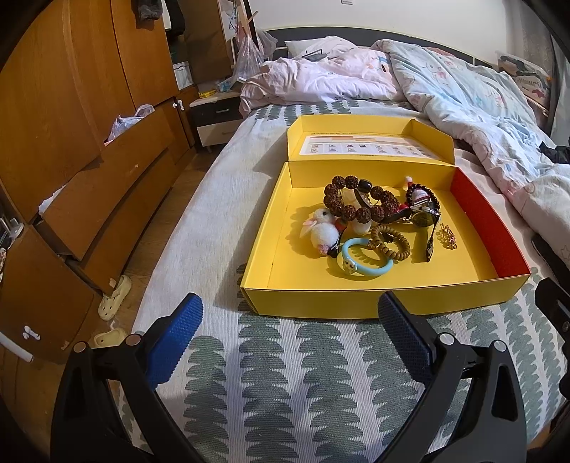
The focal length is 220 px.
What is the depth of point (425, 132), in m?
0.411
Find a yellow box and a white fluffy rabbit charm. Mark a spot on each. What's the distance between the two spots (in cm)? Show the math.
Yellow box: at (288, 280), depth: about 25.1 cm
White fluffy rabbit charm: at (321, 227), depth: about 26.0 cm
Difference across the image: about 7.3 cm
Depth difference = 26.0 - 25.1 = 0.9 cm
Straight-line distance = sqrt(difference across the image^2 + depth difference^2) = sqrt(7.3^2 + 0.9^2) = 7.4 cm
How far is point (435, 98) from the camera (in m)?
0.559
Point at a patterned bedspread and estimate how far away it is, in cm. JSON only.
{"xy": [262, 389], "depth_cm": 17.3}
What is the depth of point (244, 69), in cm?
100.4
